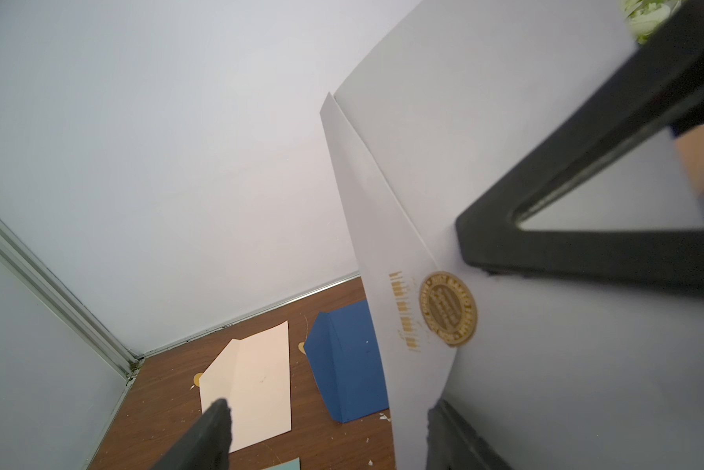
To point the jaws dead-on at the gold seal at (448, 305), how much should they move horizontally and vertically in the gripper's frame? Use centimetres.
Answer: 3.8 cm right, 3.7 cm up
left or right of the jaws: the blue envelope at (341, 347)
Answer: right
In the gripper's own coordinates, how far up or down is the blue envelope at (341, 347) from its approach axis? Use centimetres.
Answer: 25.1 cm down
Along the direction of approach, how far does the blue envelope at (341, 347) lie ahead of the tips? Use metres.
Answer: approximately 0.276 m
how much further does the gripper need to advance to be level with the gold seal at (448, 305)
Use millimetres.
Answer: approximately 5 mm
